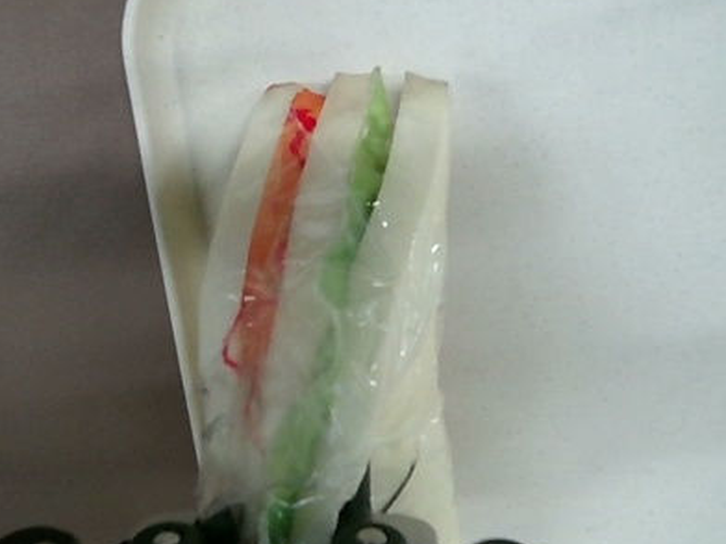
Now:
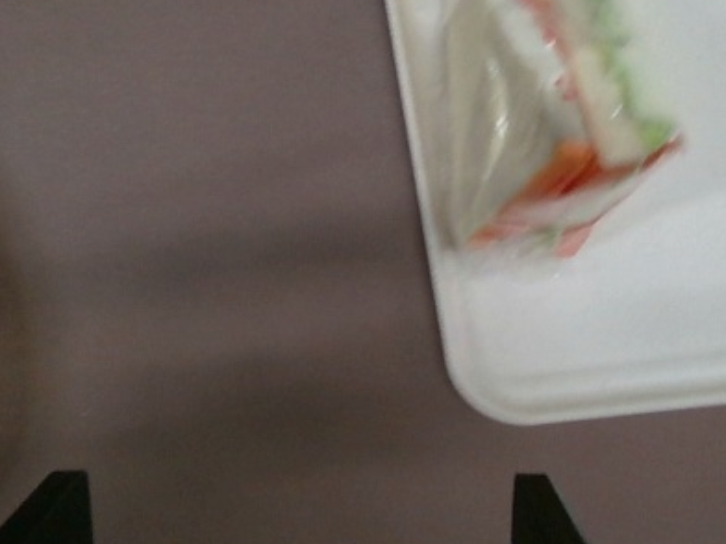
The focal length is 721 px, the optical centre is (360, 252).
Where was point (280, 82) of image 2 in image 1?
[30, 299]
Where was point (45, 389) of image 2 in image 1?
out of view
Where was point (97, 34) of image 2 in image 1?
out of view
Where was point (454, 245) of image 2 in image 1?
hidden
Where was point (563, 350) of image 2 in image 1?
out of view
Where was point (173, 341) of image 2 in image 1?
out of view
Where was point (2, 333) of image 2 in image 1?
out of view
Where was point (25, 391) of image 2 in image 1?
out of view
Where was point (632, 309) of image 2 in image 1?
out of view
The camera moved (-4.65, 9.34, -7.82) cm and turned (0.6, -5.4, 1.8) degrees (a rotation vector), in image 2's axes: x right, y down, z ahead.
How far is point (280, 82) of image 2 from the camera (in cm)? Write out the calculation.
In image 1: (30, 299)
Lens distortion: small
Without the rotation = (30, 299) rotated by (-0.6, 5.4, -1.8) degrees = (110, 314)
Parallax in y = 314 − 82 = 232 px
Pixels from centre = 314 − 252 = 62 px
Depth = (focal length × move down − pixels from centre × move ahead) ÷ parallax = (721 × 9.34 − 62 × (-7.82)) ÷ 232 = (6734.14 − (-484.84)) ÷ 232 = 7218.98 ÷ 232 = 31.1 cm
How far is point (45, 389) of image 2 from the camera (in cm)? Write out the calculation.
In image 1: out of view, so can't triangulate
Estimated depth ≈ 35.9 cm
